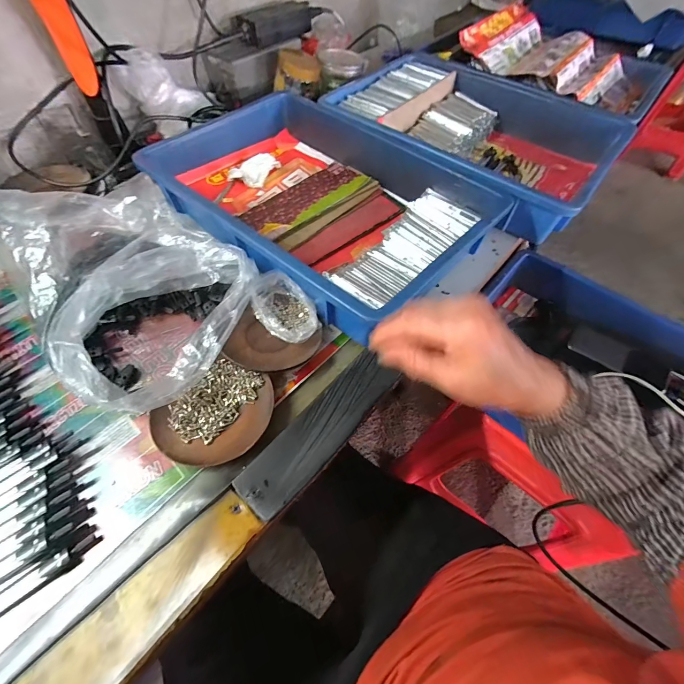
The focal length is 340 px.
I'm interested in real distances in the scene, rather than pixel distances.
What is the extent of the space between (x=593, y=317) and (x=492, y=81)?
49.9 cm

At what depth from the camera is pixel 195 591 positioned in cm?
26.1

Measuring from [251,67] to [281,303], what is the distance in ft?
1.54

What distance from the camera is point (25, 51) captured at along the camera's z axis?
1.449ft

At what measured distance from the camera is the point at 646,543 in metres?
0.27

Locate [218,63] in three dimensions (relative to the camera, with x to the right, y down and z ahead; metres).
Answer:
(-0.219, -0.495, 0.595)

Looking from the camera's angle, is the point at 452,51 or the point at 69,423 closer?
the point at 69,423

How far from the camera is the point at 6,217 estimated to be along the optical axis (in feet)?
1.21

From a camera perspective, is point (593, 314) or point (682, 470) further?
point (593, 314)

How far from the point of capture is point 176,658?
0.37 metres

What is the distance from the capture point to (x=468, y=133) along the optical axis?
1.911 ft

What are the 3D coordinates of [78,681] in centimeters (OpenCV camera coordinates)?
(-18.3, 23.6, 23.3)

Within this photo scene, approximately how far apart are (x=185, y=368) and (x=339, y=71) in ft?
1.96

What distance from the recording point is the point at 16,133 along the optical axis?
47.2 centimetres

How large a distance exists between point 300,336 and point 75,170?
469 millimetres

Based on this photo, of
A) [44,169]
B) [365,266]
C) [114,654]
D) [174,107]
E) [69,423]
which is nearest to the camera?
[114,654]

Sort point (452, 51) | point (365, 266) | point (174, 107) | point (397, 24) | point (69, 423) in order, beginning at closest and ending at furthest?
point (69, 423), point (365, 266), point (174, 107), point (452, 51), point (397, 24)

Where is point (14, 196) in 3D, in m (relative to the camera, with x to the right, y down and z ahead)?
(-0.367, -0.163, 0.376)

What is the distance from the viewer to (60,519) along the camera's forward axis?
27.4 cm

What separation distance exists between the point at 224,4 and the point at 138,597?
84.4 centimetres

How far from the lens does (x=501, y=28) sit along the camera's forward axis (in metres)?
0.69

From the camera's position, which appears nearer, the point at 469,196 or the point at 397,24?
the point at 469,196

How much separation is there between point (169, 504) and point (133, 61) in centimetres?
61.6
